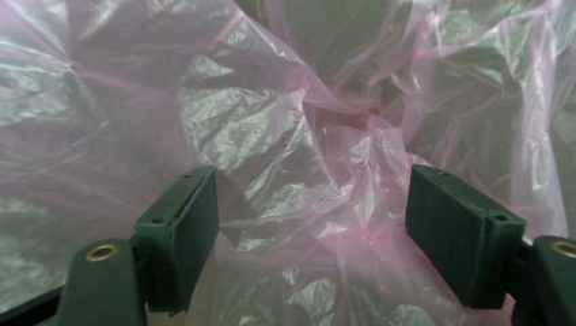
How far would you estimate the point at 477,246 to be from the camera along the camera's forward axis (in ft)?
0.226

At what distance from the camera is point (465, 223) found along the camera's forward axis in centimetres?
7.3

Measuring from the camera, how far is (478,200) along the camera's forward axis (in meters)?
0.075

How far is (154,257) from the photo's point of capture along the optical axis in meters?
0.065

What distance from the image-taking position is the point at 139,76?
0.426 feet

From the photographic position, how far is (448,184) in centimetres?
8.5

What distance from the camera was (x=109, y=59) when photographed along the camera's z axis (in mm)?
126

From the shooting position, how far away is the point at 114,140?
0.119 meters

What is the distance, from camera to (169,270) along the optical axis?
0.066 metres
